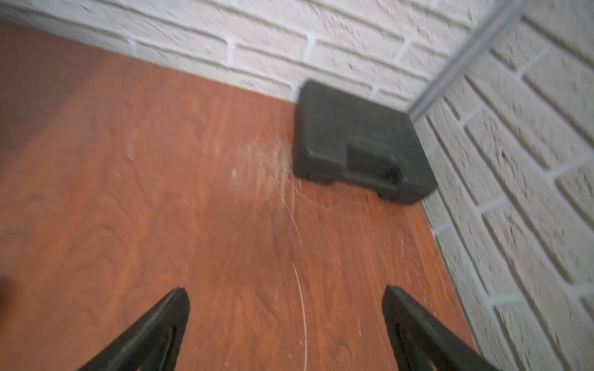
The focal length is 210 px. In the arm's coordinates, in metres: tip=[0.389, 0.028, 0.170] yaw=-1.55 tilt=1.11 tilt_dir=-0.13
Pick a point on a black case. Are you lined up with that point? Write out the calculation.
Black case: pixel (360, 141)
Going straight down, the gripper lands at: (245, 325)
Error right in the picture ≈ 0.150 m
Error up in the picture ≈ 0.239 m
Picture right, in the arm's axes = (cos(yaw), sin(yaw)) = (cos(-1.55), sin(-1.55)) = (0.021, -1.000)
Picture up, in the arm's axes = (-sin(yaw), cos(yaw)) = (1.000, 0.021)
Move = error right × picture right + error up × picture up = 0.150 × (0.021, -1.000) + 0.239 × (1.000, 0.021) = (0.242, -0.145) m
Goal = tip + move = (0.389, 0.028) + (0.242, -0.145) = (0.631, -0.117) m
Length of the move = √(0.242² + (-0.145)²) = 0.282 m
Lined up (within 0.02 m)? 0.282 ≥ 0.02, so no
